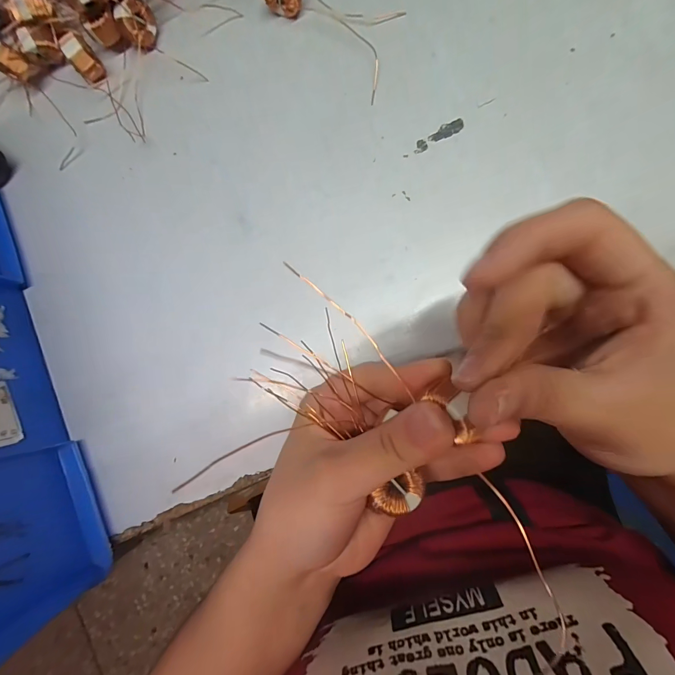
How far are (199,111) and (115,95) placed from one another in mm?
58

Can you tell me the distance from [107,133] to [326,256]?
0.606 feet

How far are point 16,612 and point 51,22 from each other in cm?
35.0

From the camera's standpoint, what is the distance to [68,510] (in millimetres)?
207

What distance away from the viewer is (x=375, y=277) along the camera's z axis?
21.3 cm

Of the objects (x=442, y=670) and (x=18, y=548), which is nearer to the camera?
(x=442, y=670)

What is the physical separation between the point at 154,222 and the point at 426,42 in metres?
0.213

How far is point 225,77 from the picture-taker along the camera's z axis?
233mm

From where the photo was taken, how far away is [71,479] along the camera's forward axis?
216 millimetres

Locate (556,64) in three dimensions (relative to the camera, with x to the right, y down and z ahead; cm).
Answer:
(13.3, -16.6, 20.6)

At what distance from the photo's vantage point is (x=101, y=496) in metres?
0.223

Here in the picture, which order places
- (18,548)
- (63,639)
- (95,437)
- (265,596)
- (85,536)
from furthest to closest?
1. (63,639)
2. (95,437)
3. (85,536)
4. (18,548)
5. (265,596)

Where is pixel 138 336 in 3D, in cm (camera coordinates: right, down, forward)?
(-13.5, -0.1, 22.9)

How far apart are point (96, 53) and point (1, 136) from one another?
94mm

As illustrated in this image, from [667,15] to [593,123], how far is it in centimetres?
7.9

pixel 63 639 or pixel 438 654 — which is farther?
pixel 63 639

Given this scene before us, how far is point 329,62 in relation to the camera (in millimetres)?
224

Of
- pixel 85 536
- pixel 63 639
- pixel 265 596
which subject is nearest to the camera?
pixel 265 596

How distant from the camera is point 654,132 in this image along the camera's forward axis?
195mm

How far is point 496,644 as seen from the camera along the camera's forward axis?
159mm

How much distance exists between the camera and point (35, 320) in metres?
0.241

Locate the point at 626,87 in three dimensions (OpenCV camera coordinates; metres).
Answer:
(0.170, -0.147, 0.199)

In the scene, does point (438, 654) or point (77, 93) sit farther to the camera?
point (77, 93)
